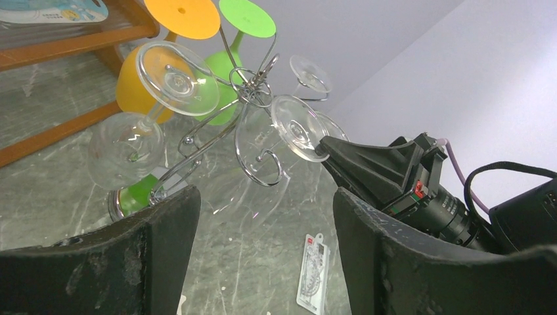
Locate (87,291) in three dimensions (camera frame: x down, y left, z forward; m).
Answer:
(0.029, 0.042, 0.062)

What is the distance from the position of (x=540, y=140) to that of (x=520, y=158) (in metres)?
0.05

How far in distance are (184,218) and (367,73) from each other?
3.212 feet

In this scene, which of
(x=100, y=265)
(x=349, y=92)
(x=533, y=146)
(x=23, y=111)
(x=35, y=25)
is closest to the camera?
(x=100, y=265)

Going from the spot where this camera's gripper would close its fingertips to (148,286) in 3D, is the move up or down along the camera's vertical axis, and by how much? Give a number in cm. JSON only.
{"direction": "down", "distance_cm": 2.4}

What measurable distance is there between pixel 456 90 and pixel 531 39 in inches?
7.22

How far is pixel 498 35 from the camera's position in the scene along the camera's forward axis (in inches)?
28.60

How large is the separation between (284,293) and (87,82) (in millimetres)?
575

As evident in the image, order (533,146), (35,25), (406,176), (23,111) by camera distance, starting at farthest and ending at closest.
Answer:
(533,146) > (23,111) > (35,25) > (406,176)

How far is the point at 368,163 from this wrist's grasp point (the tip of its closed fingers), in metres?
0.14

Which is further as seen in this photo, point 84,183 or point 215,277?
point 215,277

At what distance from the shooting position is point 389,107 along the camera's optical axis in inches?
36.69

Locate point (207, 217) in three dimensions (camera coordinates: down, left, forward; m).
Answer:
(0.116, 0.140, 0.563)

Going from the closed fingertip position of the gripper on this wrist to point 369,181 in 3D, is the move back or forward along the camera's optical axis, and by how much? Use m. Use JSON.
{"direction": "forward", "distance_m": 0.091}

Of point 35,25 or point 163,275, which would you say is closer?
point 163,275

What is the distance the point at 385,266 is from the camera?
8.0cm

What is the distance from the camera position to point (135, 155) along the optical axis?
0.27m

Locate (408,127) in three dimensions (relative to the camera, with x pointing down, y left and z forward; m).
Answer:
(-0.098, -0.405, 0.875)

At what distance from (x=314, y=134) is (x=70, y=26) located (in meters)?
0.40

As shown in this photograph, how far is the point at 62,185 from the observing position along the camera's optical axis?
43.3 cm

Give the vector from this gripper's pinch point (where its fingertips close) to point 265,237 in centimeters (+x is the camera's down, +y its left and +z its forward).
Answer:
(15.6, 2.1, 48.1)

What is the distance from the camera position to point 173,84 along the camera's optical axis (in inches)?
8.66

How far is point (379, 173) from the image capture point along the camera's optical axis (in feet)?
0.83

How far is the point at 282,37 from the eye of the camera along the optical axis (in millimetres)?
770

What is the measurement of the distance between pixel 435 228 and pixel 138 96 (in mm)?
352

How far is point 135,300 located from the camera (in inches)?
3.28
